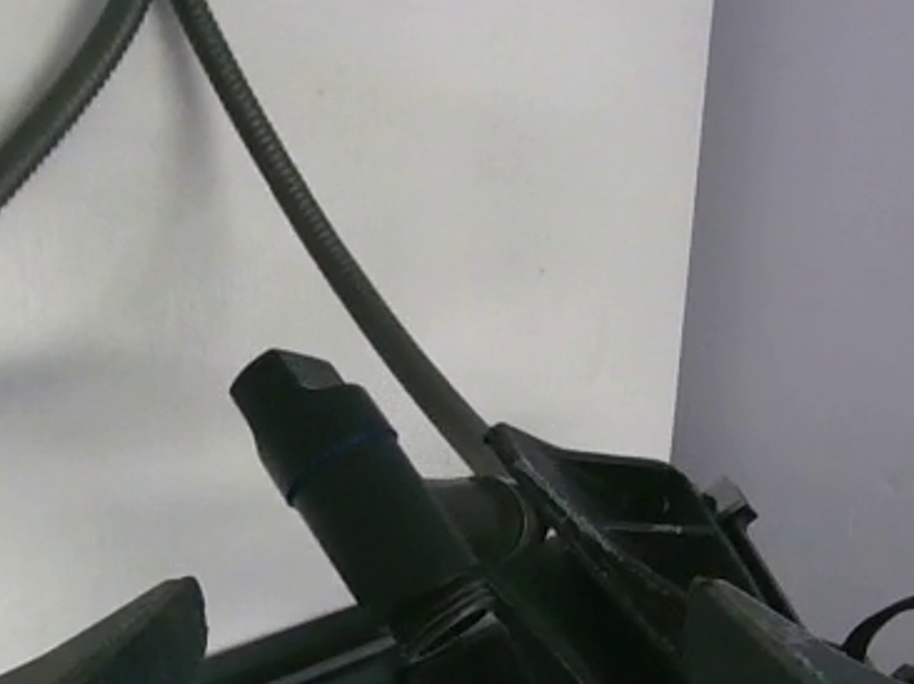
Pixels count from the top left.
grip width for the black cylindrical end fitting at 335,460: 2.2 centimeters
approx. length of the black cylindrical end fitting at 335,460: 5.6 centimeters
